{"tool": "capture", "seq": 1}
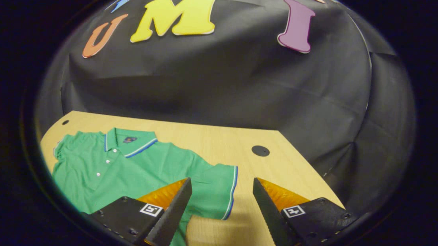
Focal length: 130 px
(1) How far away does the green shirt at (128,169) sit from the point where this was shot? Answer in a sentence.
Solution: In this image, the depth of the green shirt at (128,169) is roughly 20.0 centimeters.
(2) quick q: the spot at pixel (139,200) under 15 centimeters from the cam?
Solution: yes
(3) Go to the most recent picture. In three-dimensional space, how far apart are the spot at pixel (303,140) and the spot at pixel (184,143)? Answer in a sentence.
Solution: Measured point to point, the spot at pixel (303,140) and the spot at pixel (184,143) are 47.5 centimeters apart.
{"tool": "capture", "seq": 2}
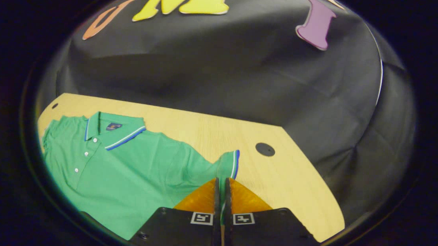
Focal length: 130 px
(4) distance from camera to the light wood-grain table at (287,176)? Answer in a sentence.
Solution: In this image, the depth of the light wood-grain table at (287,176) is roughly 22.1 centimeters.
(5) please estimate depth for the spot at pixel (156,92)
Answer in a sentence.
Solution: The z-distance from the camera to the spot at pixel (156,92) is 37.4 centimeters.
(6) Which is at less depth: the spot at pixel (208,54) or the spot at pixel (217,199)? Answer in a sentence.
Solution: Looking at the spot at pixel (208,54) and the spot at pixel (217,199), the camera sits closer to the spot at pixel (217,199).
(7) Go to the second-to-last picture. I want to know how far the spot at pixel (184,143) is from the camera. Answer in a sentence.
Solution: The distance from the camera to the spot at pixel (184,143) is 34.3 centimeters.
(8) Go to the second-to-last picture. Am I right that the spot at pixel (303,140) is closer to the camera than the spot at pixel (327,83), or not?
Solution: no
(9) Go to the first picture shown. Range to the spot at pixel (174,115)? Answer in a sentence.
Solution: The spot at pixel (174,115) sits 46.9 centimeters from the camera.
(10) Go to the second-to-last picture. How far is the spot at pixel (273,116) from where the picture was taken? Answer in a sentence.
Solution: The spot at pixel (273,116) lies at roughly 46.5 centimeters from the camera.
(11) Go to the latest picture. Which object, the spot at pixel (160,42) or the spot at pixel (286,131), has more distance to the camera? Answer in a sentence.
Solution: Between the spot at pixel (160,42) and the spot at pixel (286,131), the more distant from the lens is the spot at pixel (286,131).
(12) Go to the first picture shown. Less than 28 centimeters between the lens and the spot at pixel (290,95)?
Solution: no
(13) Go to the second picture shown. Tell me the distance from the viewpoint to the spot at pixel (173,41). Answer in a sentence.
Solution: The spot at pixel (173,41) sits 26.9 centimeters from the camera.
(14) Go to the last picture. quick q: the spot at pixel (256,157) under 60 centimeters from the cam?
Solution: yes
